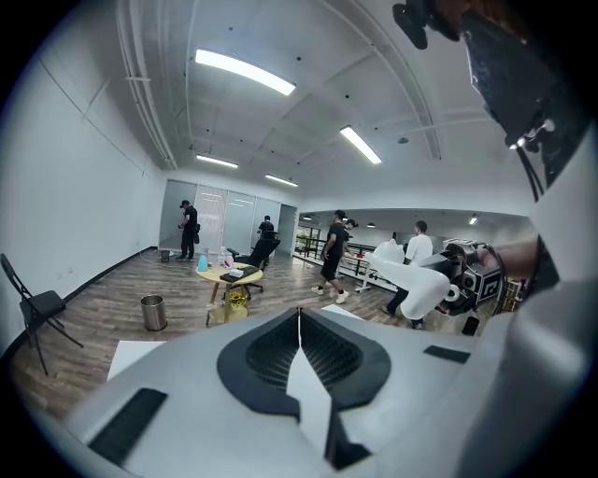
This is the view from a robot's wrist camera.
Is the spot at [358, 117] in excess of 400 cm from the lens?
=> Nope.
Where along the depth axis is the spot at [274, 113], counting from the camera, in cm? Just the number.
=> 253.3
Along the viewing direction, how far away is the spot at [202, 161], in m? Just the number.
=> 3.970
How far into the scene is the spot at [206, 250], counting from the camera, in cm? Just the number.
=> 104.6
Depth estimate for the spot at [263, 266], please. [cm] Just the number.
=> 221.3
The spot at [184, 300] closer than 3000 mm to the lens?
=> Yep.
